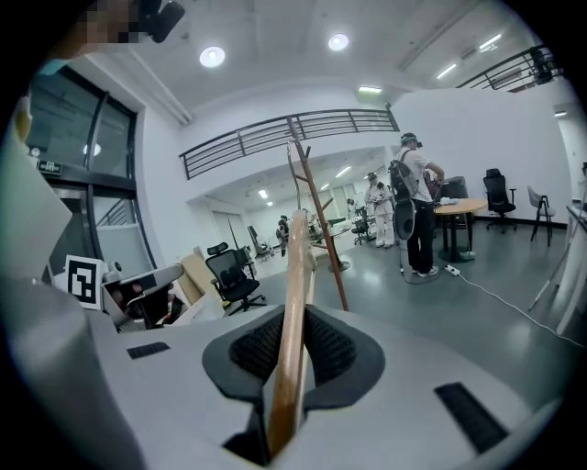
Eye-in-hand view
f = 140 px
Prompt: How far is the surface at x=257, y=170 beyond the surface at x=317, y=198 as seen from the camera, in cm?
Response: 223

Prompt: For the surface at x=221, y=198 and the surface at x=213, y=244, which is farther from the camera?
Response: surface at x=221, y=198

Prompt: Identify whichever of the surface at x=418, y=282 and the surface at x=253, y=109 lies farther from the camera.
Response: surface at x=253, y=109

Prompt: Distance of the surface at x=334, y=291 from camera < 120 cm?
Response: nope

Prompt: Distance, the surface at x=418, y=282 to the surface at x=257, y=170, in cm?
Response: 364

